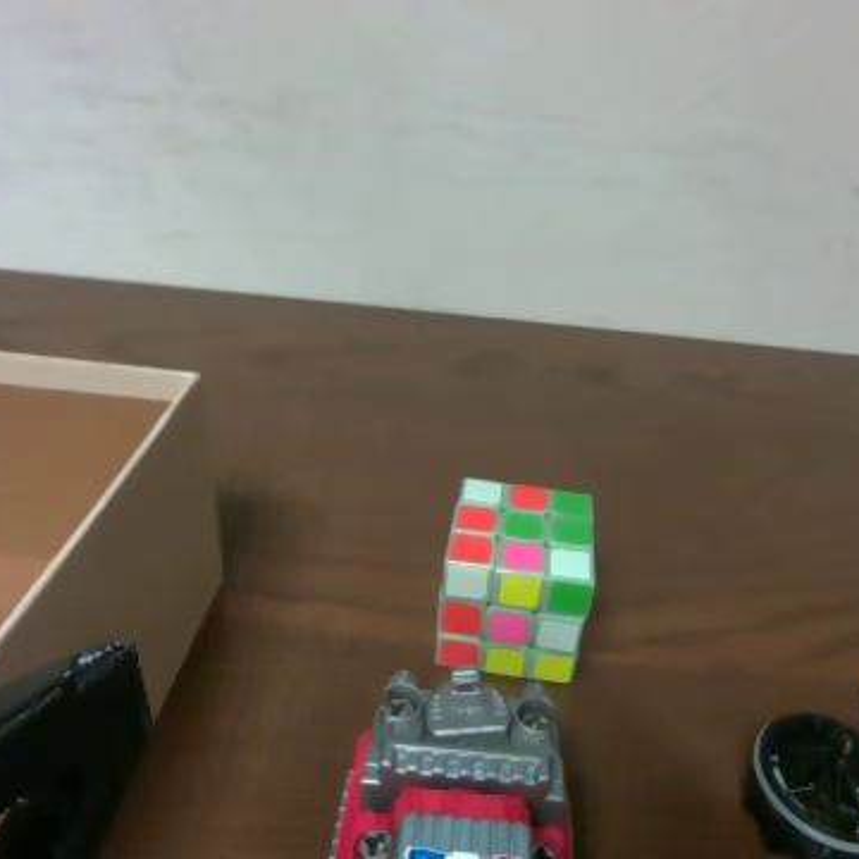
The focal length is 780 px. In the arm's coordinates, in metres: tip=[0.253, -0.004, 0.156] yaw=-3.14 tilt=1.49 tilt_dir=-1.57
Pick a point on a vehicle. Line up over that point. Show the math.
Vehicle: pixel (456, 776)
Going straight down, the gripper lands: below the picture
Gap right in the picture ~ -0.006 m
Gap up in the picture ~ 0.065 m
Picture right, in the arm's axes = (cos(yaw), sin(yaw)) = (cos(-3.14), sin(-3.14)) = (-1.000, -0.002)
Picture up, in the arm's axes = (-sin(yaw), cos(yaw)) = (0.002, -1.000)
Move = gap right * picture right + gap up * picture up = -0.006 * (-1.000, -0.002) + 0.065 * (0.002, -1.000) = (0.006, -0.065) m
Goal = tip + move = (0.253, -0.004) + (0.006, -0.065) = (0.259, -0.069) m
Distance to move = sqrt(0.006**2 + (-0.065)**2) = 0.065 m
Already lined up (within 0.02 m)? 0.065 >= 0.02, so no
